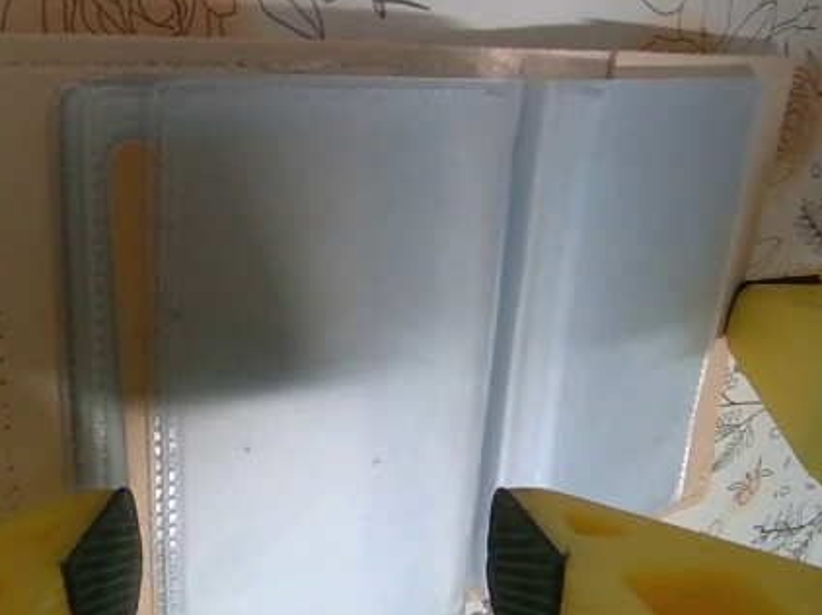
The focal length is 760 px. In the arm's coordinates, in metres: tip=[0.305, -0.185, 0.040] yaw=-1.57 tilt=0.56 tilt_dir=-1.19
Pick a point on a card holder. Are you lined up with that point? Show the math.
Card holder: at (347, 289)
Going straight down, the gripper lands at: (248, 456)
Gap right in the picture ≈ 0.016 m
Gap up in the picture ≈ 0.023 m
Picture right, in the arm's axes = (cos(yaw), sin(yaw)) = (cos(-1.57), sin(-1.57)) = (0.001, -1.000)
Picture up, in the arm's axes = (-sin(yaw), cos(yaw)) = (1.000, 0.001)
Move = gap right * picture right + gap up * picture up = 0.016 * (0.001, -1.000) + 0.023 * (1.000, 0.001) = (0.023, -0.016) m
Goal = tip + move = (0.305, -0.185) + (0.023, -0.016) = (0.328, -0.201) m
Distance to move = sqrt(0.023^2 + (-0.016)^2) = 0.028 m
Lined up (within 0.02 m)? 0.028 >= 0.02, so no
